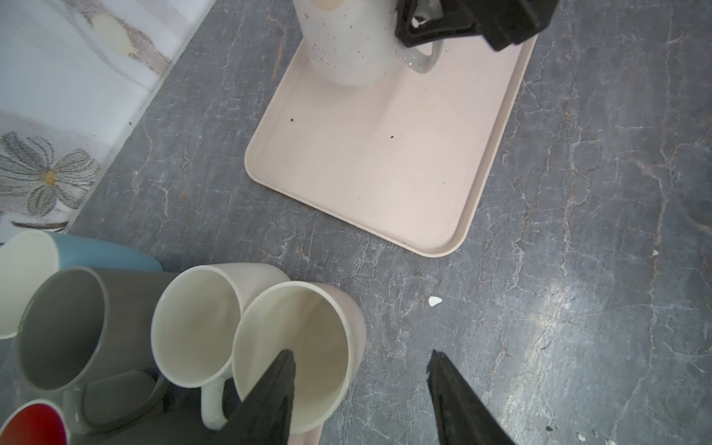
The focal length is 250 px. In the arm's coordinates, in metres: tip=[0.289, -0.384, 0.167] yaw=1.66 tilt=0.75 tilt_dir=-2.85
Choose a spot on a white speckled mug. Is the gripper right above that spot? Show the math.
White speckled mug: at (357, 50)
Where the gripper would land: (391, 318)
Error right in the image ≈ -0.011 m
Error up in the image ≈ 0.191 m
Image right, in the arm's axes = (cos(yaw), sin(yaw)) = (cos(1.66), sin(1.66)) = (-0.089, 0.996)
Image up, in the arm's axes = (-sin(yaw), cos(yaw)) = (-0.996, -0.089)
Move = error right · image right + error up · image up = -0.011 · (-0.089, 0.996) + 0.191 · (-0.996, -0.089) = (-0.189, -0.028) m
New position = tip + move = (0.289, -0.384) + (-0.189, -0.028) = (0.100, -0.412) m
Length of the move = √((-0.189)² + (-0.028)²) = 0.191 m
Lined up (within 0.02 m)? 0.191 ≥ 0.02, so no
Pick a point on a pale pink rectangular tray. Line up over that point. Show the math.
Pale pink rectangular tray: at (382, 153)
Where the gripper would land: (391, 318)
Error right in the image ≈ -0.004 m
Error up in the image ≈ 0.166 m
Image right, in the arm's axes = (cos(yaw), sin(yaw)) = (cos(1.66), sin(1.66)) = (-0.089, 0.996)
Image up, in the arm's axes = (-sin(yaw), cos(yaw)) = (-0.996, -0.089)
Move = error right · image right + error up · image up = -0.004 · (-0.089, 0.996) + 0.166 · (-0.996, -0.089) = (-0.165, -0.019) m
New position = tip + move = (0.289, -0.384) + (-0.165, -0.019) = (0.124, -0.403) m
Length of the move = √((-0.165)² + (-0.019)²) = 0.166 m
Already lined up (within 0.02 m)? 0.166 ≥ 0.02, so no
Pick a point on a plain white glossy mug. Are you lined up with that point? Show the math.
Plain white glossy mug: at (204, 302)
Where the gripper would land: (391, 318)
Error right in the image ≈ -0.162 m
Error up in the image ≈ 0.018 m
Image right, in the arm's axes = (cos(yaw), sin(yaw)) = (cos(1.66), sin(1.66)) = (-0.089, 0.996)
Image up, in the arm's axes = (-sin(yaw), cos(yaw)) = (-0.996, -0.089)
Move = error right · image right + error up · image up = -0.162 · (-0.089, 0.996) + 0.018 · (-0.996, -0.089) = (-0.004, -0.163) m
New position = tip + move = (0.289, -0.384) + (-0.004, -0.163) = (0.285, -0.547) m
Length of the move = √((-0.004)² + (-0.163)²) = 0.163 m
Lined up (within 0.02 m)? 0.163 ≥ 0.02, so no
